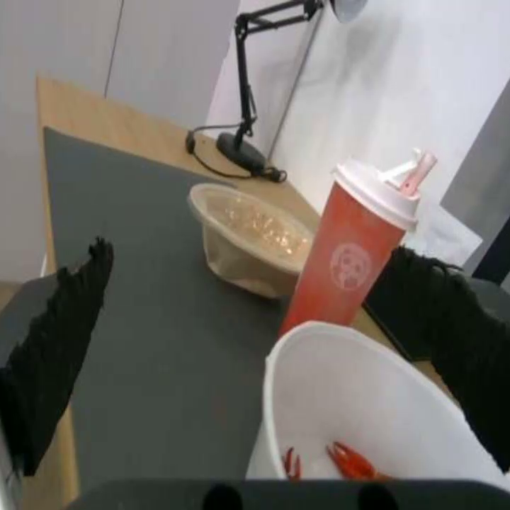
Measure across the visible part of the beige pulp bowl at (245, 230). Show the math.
True size ~ 13.0 cm
Edges: (225, 280), (259, 199)
Apparent size = sqrt((259 - 225)**2 + (280 - 199)**2) = 88 px
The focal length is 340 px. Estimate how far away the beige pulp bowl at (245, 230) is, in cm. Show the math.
Depth = focal length * true size / apparent size = 340 * 13.0 / 88 = 50.2 cm
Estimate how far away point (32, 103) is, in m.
1.13
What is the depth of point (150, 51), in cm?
120.5
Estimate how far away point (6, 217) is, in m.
1.24
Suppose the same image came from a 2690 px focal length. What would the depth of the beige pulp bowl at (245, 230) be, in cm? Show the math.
Depth = focal length * true size / apparent size = 2690 * 13.0 / 88 = 397.4 cm
